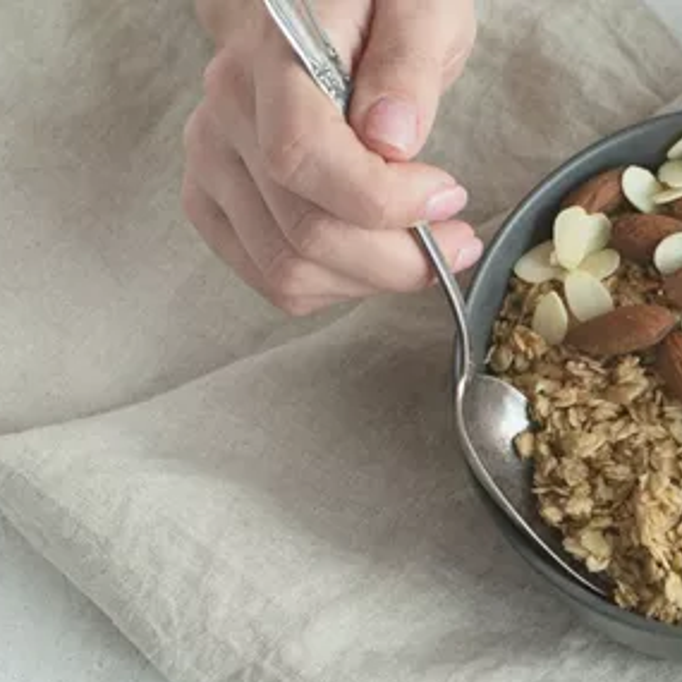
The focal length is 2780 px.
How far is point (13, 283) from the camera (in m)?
0.718
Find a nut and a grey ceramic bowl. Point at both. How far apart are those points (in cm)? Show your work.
Nut: pixel (623, 331), depth: about 64.7 cm
Grey ceramic bowl: pixel (652, 154), depth: about 68.5 cm
Offset in the image plane: about 4.6 cm
Depth offset = 68.5 - 64.7 = 3.8 cm
Straight-line distance = sqrt(offset in the image plane^2 + depth offset^2) = sqrt(4.6^2 + 3.8^2) = 6.0 cm
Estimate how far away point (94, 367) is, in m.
0.718
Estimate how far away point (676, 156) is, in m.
0.684
